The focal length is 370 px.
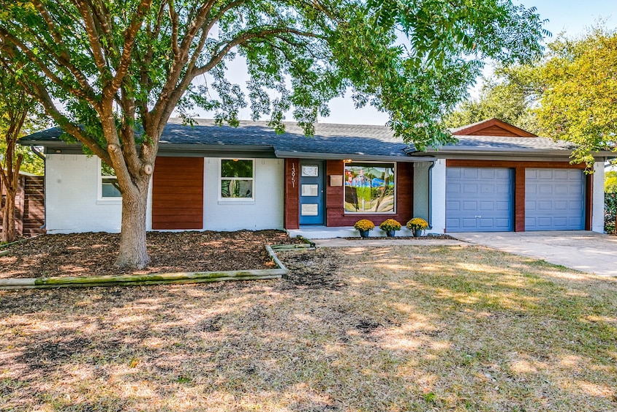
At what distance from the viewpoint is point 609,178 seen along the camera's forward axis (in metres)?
30.8

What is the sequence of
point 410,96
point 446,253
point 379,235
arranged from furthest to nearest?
point 379,235
point 446,253
point 410,96

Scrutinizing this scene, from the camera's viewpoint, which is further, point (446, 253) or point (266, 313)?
point (446, 253)

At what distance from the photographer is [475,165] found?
11173 millimetres

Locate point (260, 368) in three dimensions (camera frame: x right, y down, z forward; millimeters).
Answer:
(-383, 1292, 2956)

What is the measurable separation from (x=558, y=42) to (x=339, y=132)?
16.9m

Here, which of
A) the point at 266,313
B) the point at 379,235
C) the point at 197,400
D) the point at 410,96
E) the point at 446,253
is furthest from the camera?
the point at 379,235

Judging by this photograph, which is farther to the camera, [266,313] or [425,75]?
[425,75]

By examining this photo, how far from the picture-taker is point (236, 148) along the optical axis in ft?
32.3

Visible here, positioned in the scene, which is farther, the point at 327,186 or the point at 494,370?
the point at 327,186

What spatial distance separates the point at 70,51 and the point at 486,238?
10318 mm

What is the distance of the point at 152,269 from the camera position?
605cm

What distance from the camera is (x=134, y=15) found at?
183 inches

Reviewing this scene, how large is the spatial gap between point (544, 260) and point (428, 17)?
5.63 m

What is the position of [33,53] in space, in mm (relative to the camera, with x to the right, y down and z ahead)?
(-3969, -2197, 5204)

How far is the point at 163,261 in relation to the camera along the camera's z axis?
261 inches

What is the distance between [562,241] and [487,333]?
25.4 ft

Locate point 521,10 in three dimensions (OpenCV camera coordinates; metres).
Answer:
(3.32, -3.04, 5.71)

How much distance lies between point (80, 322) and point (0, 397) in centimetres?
141

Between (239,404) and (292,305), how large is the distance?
201 cm

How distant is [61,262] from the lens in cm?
647

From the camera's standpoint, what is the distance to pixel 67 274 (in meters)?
5.61

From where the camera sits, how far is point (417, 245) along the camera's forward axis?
8.92 metres
